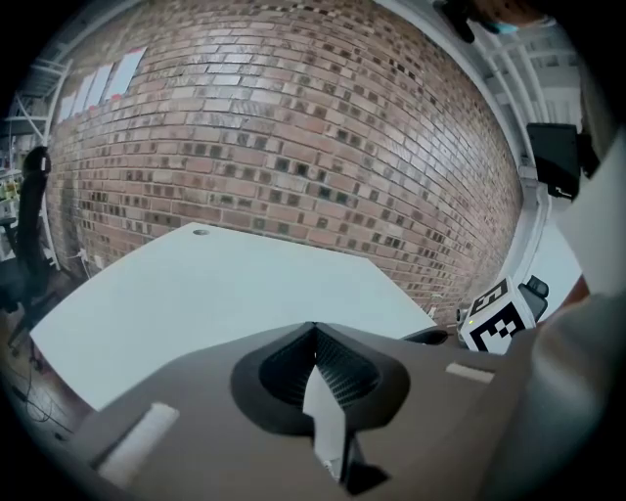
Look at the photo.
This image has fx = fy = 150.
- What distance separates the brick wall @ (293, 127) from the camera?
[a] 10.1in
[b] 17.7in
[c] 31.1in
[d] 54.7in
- b
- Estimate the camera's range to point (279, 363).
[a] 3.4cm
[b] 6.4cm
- b
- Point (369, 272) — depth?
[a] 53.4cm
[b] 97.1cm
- a
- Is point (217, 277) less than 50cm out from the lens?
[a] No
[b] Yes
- b
